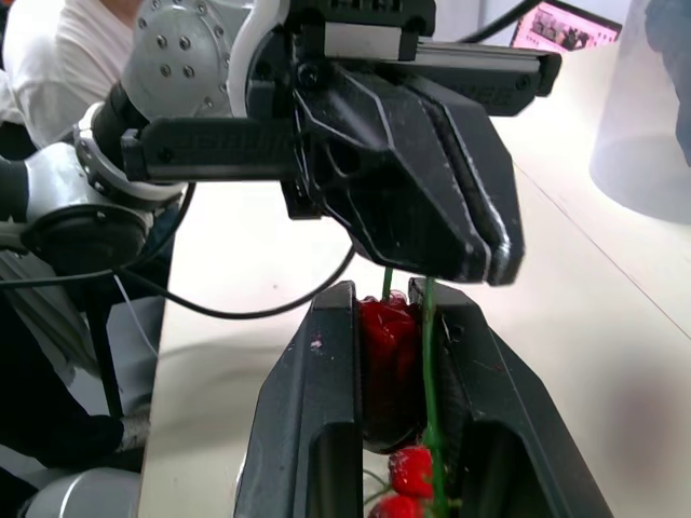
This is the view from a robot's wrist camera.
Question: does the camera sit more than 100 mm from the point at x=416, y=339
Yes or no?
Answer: no

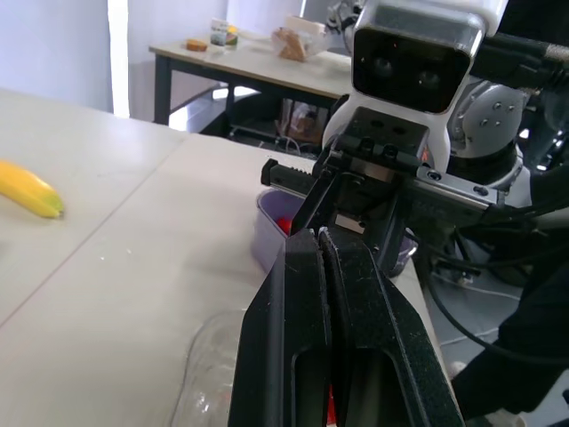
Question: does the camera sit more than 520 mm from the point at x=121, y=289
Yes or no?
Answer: no

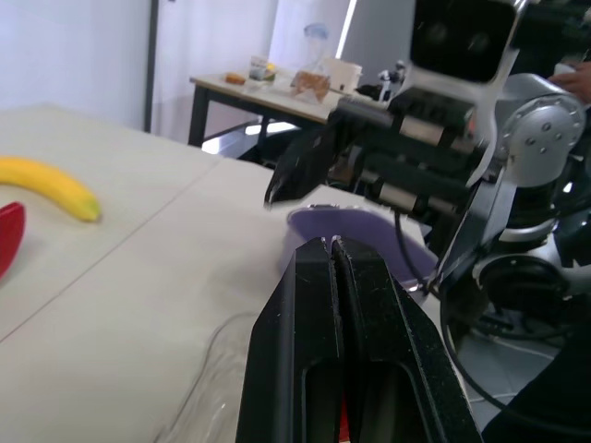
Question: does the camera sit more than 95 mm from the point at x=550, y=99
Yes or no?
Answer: yes

